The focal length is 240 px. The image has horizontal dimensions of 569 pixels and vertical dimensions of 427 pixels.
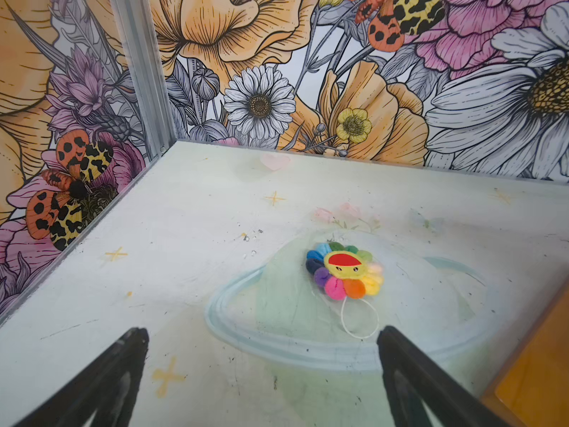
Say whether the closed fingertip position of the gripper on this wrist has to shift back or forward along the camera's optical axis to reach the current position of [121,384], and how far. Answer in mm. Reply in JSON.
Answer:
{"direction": "back", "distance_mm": 19}

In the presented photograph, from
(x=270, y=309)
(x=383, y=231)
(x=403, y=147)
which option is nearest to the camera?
(x=270, y=309)

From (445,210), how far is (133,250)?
390mm

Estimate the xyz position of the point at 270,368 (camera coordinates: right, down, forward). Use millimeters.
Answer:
(-12, 109, 184)

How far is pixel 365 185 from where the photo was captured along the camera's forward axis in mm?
370

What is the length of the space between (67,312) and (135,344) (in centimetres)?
17.9

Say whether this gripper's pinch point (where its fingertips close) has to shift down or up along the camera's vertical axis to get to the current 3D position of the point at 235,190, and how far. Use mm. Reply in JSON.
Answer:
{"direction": "up", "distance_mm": 79}

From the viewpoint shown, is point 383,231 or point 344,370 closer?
point 344,370

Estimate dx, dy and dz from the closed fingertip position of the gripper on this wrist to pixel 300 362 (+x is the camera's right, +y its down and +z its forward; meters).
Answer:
(0.021, 0.059, 0.095)

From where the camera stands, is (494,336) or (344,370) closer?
(344,370)

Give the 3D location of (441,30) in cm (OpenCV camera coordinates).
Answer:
(21.1, -23.2, 33.8)

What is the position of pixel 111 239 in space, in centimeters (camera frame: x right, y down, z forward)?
(-19.5, 2.7, 25.4)

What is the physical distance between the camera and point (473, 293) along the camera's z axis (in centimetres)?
25.1

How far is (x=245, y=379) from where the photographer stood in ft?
0.581

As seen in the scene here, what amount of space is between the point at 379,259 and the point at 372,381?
0.114m

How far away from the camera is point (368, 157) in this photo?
0.460m

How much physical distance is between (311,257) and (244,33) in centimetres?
33.0

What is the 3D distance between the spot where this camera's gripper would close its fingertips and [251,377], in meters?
0.107

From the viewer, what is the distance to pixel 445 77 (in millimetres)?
372

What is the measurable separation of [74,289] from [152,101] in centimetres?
32.0

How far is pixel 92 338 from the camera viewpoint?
0.600 feet

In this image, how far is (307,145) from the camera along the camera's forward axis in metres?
0.458

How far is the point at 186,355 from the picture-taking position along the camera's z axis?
7.22 inches

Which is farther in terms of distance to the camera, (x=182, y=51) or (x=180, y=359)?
(x=182, y=51)

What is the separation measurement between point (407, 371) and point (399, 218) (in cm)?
26.3

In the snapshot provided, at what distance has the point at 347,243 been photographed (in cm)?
28.4

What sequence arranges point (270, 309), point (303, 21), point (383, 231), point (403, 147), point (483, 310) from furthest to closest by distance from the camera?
point (403, 147), point (303, 21), point (383, 231), point (483, 310), point (270, 309)
